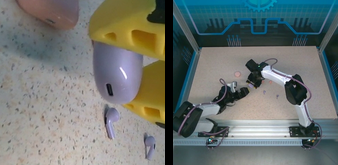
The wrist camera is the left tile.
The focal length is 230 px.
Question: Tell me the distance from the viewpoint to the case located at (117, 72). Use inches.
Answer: 4.1 inches, roughly.

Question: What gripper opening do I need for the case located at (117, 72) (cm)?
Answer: Approximately 2.4 centimetres.

